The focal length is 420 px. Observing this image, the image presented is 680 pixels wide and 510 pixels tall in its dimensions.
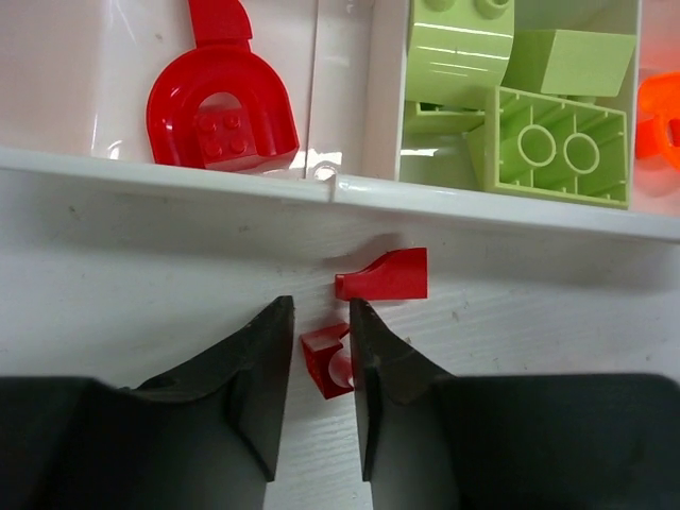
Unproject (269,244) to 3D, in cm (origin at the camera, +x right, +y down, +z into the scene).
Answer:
(-2.8, -0.6, 15.6)

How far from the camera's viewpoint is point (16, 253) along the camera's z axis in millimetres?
137

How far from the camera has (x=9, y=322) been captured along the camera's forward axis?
13.6cm

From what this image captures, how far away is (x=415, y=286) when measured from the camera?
6.04 inches

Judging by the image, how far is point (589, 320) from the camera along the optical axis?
0.617ft

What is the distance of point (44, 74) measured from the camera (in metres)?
0.139

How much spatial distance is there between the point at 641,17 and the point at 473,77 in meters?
0.072

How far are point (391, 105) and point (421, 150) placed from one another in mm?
39

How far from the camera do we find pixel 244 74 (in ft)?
0.445

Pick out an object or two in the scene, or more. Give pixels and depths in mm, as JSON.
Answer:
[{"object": "tray", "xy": [214, 175], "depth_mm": 94}, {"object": "tiny red brick", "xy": [327, 364], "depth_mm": 144}]

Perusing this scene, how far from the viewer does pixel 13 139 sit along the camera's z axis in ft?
0.450

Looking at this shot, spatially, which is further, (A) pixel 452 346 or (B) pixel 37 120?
(A) pixel 452 346

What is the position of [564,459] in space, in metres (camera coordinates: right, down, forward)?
(0.016, 0.014, 0.030)

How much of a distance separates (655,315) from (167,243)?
22.0cm

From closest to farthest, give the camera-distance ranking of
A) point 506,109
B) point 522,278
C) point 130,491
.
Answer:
point 130,491, point 506,109, point 522,278

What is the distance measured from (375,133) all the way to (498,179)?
4.8cm

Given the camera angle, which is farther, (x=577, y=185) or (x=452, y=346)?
(x=452, y=346)

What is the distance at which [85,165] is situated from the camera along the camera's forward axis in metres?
0.088
